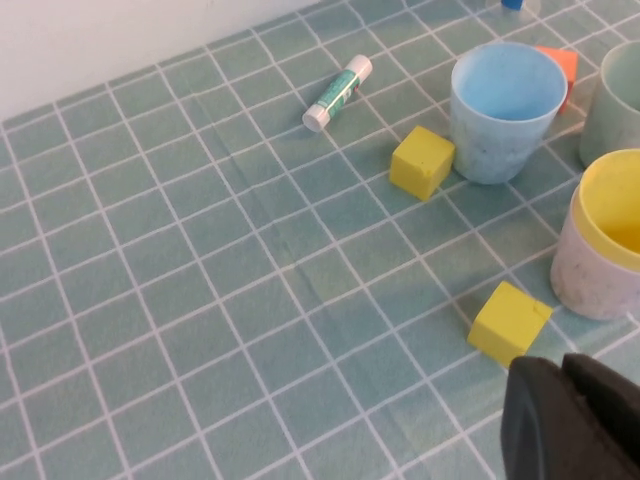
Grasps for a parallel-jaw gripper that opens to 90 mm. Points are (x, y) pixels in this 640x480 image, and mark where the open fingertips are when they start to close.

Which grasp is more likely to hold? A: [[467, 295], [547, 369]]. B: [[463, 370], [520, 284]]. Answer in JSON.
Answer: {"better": "A", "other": "blocked"}

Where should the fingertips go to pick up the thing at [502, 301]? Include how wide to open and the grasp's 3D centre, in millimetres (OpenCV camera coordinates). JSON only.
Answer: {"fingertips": [[485, 291], [527, 376]], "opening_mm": 64, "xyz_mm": [122, 57, 407]}

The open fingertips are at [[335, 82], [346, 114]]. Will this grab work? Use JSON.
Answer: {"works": false, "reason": "slips"}

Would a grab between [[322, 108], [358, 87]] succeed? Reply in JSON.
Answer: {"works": false, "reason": "too_narrow"}

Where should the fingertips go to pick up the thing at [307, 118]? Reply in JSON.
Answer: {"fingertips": [[322, 89], [360, 106]]}

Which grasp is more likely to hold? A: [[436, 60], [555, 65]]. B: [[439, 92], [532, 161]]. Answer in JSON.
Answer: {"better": "B", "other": "slips"}

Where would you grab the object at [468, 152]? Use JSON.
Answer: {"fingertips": [[437, 108], [564, 110]]}

